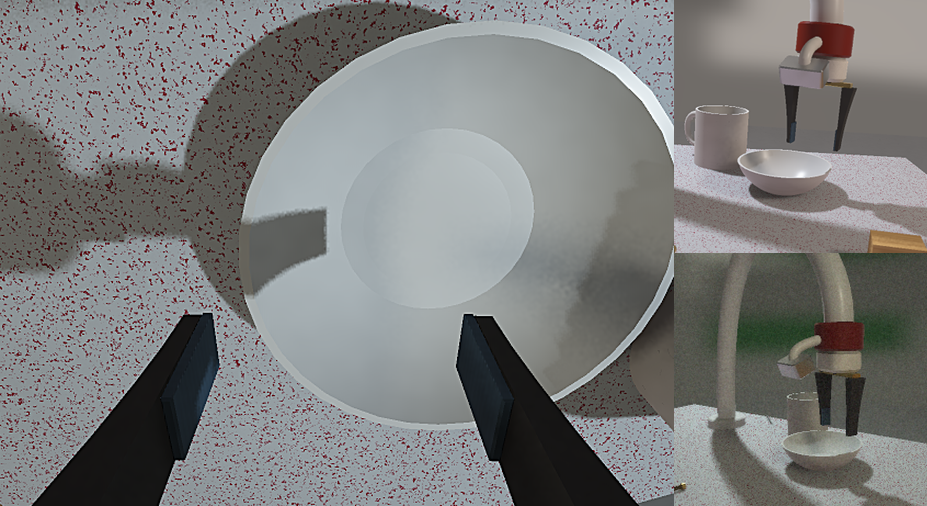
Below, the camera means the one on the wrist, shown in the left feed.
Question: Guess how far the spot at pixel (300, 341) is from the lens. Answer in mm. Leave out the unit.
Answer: 157

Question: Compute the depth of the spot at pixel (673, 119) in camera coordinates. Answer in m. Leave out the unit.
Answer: 0.154

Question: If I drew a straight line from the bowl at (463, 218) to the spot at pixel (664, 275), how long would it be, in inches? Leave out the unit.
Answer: 2.5

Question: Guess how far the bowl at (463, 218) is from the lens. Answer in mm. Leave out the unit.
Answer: 165

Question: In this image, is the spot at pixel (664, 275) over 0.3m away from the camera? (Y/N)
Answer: N

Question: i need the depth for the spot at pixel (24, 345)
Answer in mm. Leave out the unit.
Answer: 193

